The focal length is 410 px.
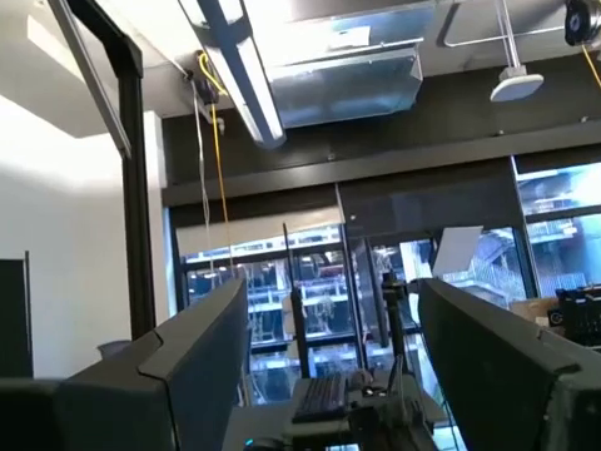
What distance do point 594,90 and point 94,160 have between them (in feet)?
14.938

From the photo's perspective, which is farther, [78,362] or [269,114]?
[78,362]

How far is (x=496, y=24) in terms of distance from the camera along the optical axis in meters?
3.185

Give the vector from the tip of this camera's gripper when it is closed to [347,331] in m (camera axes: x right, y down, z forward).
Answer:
(0.404, 0.914, 3.463)

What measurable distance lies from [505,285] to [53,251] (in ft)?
12.298

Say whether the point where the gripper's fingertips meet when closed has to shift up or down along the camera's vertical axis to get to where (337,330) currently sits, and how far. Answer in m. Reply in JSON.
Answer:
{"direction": "down", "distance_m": 0.906}

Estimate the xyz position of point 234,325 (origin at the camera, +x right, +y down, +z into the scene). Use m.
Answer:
(-0.014, 0.022, 0.089)

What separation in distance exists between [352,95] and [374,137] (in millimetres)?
529

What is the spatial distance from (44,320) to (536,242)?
13.261 ft

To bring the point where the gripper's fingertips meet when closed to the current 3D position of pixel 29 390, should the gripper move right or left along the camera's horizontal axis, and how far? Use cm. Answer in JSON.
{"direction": "left", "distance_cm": 3.4}

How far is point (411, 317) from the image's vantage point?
137.38 inches

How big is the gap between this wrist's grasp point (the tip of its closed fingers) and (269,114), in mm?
2432

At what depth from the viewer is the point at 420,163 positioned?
11.972 ft

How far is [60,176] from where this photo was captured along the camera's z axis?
339.6cm

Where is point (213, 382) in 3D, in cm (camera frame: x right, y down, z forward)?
(-1.7, 3.0, 7.7)

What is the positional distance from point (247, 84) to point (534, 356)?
2222mm

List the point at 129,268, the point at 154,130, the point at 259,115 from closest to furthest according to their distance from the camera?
1. the point at 129,268
2. the point at 259,115
3. the point at 154,130

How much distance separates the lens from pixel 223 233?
12.754ft

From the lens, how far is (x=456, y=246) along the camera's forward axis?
3231mm

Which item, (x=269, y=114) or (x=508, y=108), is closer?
(x=269, y=114)

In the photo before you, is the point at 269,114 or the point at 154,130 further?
the point at 154,130

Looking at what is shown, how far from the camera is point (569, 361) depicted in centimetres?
6.3

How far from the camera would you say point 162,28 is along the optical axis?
291.2cm

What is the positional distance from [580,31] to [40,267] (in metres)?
4.288

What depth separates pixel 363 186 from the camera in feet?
12.308

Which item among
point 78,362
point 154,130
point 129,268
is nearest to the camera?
point 129,268

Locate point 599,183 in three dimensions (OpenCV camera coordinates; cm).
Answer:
(263.5, -37.0, 353.7)
